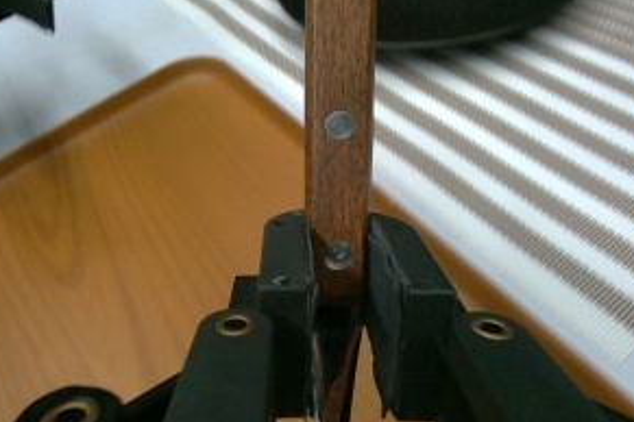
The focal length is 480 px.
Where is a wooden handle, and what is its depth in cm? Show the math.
Position in the image: (351, 59)
Opposite edges: (308, 130), (371, 130)
Apparent size = 371 − 308 = 63 px
True size ≈ 1.1 cm
Depth = focal length × true size ÷ apparent size = 480 × 1.1 ÷ 63 = 8.4 cm
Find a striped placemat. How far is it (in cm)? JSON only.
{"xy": [563, 151], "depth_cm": 23.4}
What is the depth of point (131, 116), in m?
0.311
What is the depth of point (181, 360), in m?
0.203
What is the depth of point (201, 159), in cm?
27.4
